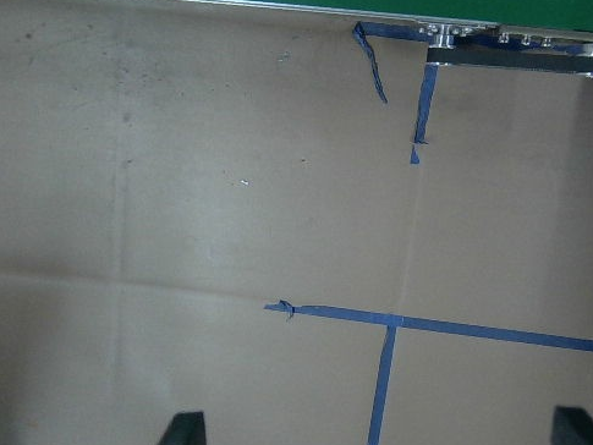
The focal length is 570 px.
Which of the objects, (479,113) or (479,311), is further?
(479,311)

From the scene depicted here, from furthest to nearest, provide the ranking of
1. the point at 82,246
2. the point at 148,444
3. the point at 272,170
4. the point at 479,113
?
the point at 148,444 > the point at 82,246 > the point at 272,170 > the point at 479,113

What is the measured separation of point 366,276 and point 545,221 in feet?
0.514

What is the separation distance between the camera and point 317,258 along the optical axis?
1.611 feet

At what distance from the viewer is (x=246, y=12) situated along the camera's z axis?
45.5 centimetres

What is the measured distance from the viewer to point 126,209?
19.80 inches

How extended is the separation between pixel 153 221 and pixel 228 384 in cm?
16.3

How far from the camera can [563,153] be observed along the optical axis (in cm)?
44.7

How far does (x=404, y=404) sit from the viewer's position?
510mm

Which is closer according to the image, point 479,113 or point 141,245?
point 479,113

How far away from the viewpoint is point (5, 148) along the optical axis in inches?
19.85

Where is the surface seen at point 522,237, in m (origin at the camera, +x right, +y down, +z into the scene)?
(0.189, 0.013, 0.465)

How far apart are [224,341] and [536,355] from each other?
276 mm

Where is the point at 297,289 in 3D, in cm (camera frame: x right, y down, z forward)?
(0.1, 5.8, 49.9)

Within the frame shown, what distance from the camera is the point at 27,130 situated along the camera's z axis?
0.498 m

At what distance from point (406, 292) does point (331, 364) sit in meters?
0.095

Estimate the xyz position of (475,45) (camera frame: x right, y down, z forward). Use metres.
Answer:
(0.126, -0.125, 0.393)

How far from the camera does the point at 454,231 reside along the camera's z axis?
1.546ft

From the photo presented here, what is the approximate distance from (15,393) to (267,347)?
9.73 inches

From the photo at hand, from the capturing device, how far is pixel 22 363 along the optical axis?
54.8cm

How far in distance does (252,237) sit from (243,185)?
46mm

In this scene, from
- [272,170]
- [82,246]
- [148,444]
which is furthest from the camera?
[148,444]
